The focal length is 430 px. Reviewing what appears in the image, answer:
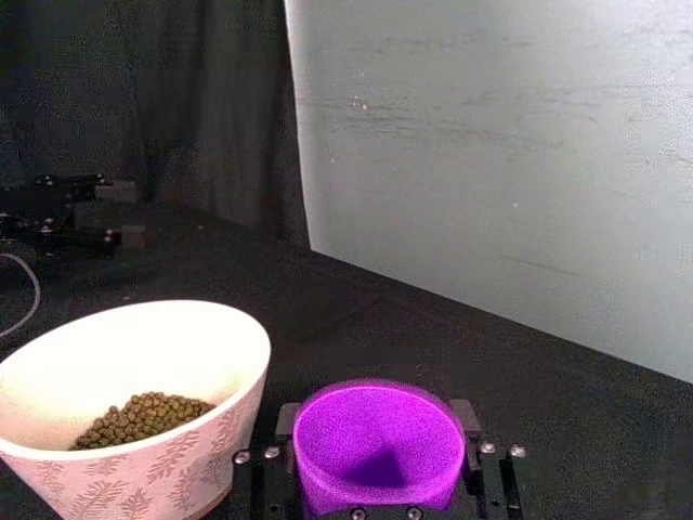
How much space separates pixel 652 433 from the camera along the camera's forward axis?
11.07 inches

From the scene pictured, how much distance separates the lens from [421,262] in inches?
32.97

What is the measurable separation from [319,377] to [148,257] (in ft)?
1.183

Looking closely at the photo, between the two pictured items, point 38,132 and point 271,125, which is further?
point 271,125

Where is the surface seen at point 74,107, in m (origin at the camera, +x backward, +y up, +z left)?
(-0.728, 0.264, 0.468)

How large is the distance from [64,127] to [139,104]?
131 millimetres

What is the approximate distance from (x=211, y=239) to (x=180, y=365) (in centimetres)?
38.2

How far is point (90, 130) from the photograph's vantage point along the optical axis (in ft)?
2.466

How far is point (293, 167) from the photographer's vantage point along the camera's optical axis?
87.9cm

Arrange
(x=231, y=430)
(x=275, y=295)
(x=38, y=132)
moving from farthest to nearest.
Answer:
(x=38, y=132) → (x=275, y=295) → (x=231, y=430)

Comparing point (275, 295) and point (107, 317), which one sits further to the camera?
point (275, 295)

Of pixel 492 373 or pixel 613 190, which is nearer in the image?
pixel 492 373

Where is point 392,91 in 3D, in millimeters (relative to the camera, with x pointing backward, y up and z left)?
(-777, 309, -85)

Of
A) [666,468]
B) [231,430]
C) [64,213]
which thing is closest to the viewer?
[231,430]

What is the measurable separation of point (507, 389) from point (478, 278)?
45.4cm

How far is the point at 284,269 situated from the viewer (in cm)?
54.1

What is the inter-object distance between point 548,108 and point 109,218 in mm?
740

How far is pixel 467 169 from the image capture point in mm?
720

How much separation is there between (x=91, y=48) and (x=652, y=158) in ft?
2.853

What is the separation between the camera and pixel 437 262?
0.811 metres

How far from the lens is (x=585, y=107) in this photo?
57.8 centimetres

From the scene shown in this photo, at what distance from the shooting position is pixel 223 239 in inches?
25.11

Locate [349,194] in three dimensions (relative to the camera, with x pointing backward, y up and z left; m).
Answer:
(-0.921, 0.143, -0.007)
